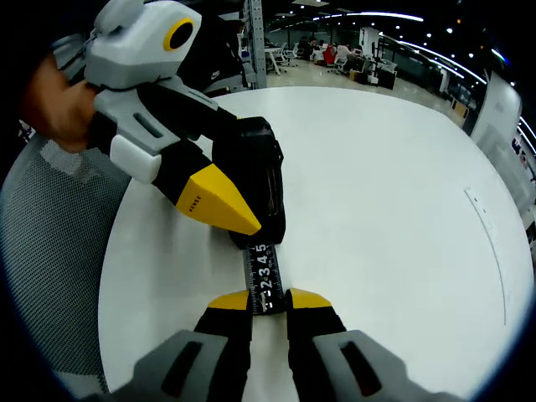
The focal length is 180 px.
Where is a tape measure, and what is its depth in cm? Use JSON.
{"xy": [256, 181], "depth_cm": 10.9}
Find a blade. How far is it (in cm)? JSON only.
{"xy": [261, 275], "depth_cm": 12.0}
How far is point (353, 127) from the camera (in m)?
0.271
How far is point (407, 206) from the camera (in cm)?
16.6
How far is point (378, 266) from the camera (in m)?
0.131
